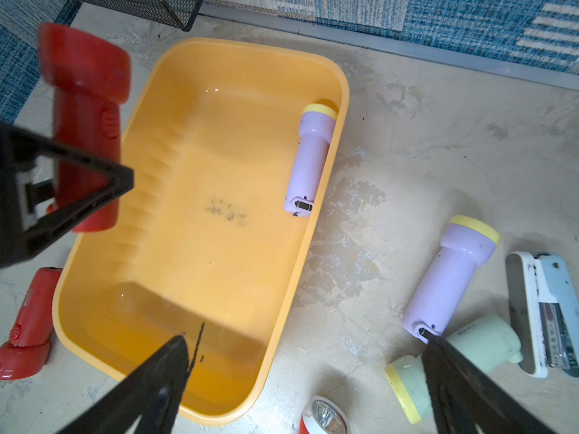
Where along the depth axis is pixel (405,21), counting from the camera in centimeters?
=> 32
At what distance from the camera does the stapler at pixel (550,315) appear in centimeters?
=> 21
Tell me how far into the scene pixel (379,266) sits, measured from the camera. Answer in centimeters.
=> 27
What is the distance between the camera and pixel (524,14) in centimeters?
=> 26
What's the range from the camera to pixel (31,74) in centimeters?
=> 52
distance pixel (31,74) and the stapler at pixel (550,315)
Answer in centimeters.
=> 88
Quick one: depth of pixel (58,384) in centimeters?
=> 35
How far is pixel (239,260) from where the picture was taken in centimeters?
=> 32
